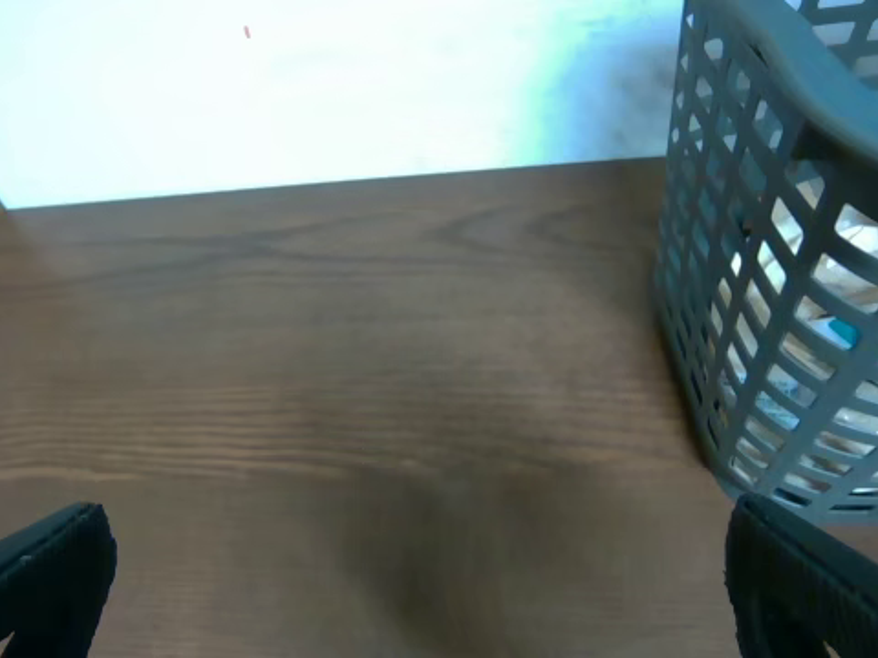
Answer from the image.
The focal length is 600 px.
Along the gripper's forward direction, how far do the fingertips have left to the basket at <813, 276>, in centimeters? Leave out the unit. 13.9
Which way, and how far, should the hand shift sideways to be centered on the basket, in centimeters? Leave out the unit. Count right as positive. +16.0
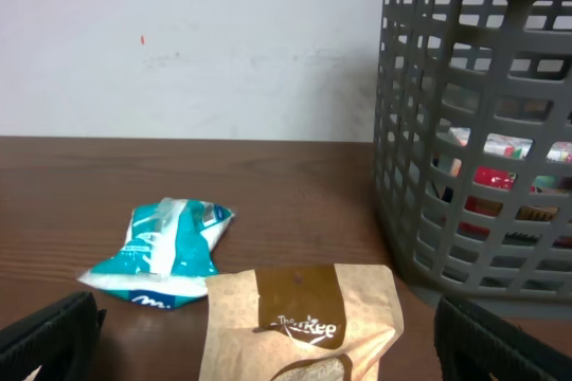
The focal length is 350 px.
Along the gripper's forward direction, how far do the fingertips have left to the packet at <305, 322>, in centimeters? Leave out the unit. 11.9
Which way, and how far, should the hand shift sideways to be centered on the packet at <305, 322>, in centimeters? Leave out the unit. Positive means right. +3.6
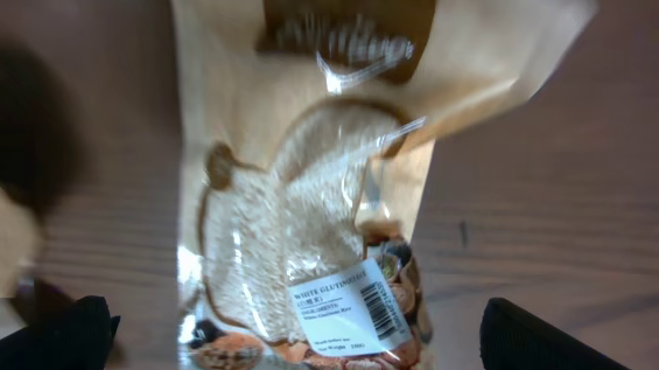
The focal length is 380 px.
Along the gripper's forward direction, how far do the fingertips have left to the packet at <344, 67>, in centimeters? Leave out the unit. 9.5
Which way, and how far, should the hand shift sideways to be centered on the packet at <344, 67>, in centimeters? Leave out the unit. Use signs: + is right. +2.5
